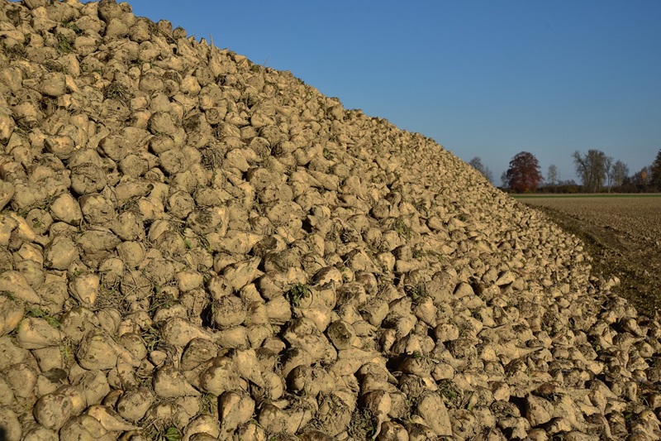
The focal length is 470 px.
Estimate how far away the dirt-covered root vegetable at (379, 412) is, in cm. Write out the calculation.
Endpoints: (367, 392), (379, 433)
True size ≈ 30.8 cm
Apparent size = √((379 - 367)² + (433 - 392)²) = 43 px
Depth = focal length · true size / apparent size = 470 · 30.8 / 43 = 336.7 cm
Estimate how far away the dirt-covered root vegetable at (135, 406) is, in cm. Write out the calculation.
Endpoints: (144, 387), (124, 419)
True size ≈ 23.3 cm
Apparent size = √((144 - 124)² + (419 - 387)²) = 38 px
Depth = focal length · true size / apparent size = 470 · 23.3 / 38 = 288.2 cm
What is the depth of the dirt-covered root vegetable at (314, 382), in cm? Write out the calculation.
Endpoints: (288, 374), (335, 386)
True size ≈ 34.8 cm
Apparent size = √((335 - 288)² + (386 - 374)²) = 49 px
Depth = focal length · true size / apparent size = 470 · 34.8 / 49 = 333.8 cm
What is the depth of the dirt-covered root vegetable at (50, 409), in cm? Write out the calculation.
Endpoints: (32, 411), (71, 411)
True size ≈ 22.3 cm
Apparent size = 71 - 32 = 39 px
Depth = focal length · true size / apparent size = 470 · 22.3 / 39 = 268.7 cm
